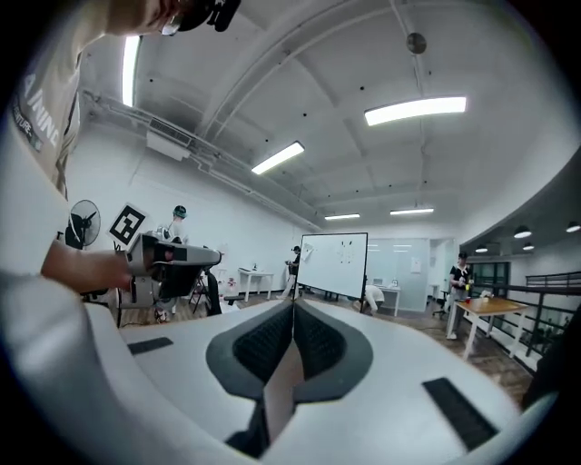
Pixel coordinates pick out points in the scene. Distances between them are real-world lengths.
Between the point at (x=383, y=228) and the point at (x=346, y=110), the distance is 3.93m.
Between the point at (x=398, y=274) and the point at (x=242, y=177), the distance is 5.54m.
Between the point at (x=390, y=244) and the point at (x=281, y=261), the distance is 3.81m.
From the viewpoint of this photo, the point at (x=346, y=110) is 1.78m away.
